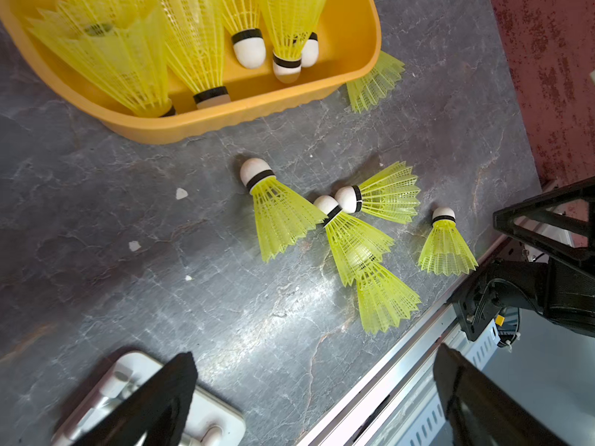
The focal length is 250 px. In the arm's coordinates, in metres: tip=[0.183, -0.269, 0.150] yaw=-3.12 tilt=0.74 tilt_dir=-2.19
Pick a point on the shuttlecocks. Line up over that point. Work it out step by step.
Shuttlecocks: pixel (283, 220)
Spot straight below the gripper: (238, 299)
Error right in the picture: about 0.022 m
Error up in the picture: about 0.061 m
Picture right, in the arm's axes = (cos(yaw), sin(yaw)) = (cos(-3.12), sin(-3.12)) = (-1.000, -0.022)
Picture up, in the arm's axes = (-sin(yaw), cos(yaw)) = (0.022, -1.000)
Move = error right * picture right + error up * picture up = 0.022 * (-1.000, -0.022) + 0.061 * (0.022, -1.000) = (-0.021, -0.061) m
Target = tip + move = (0.183, -0.269) + (-0.021, -0.061) = (0.162, -0.330) m
Length of the move = sqrt((-0.021)^2 + (-0.061)^2) = 0.065 m
Lined up already (within 0.02 m)? 0.065 >= 0.02, so no
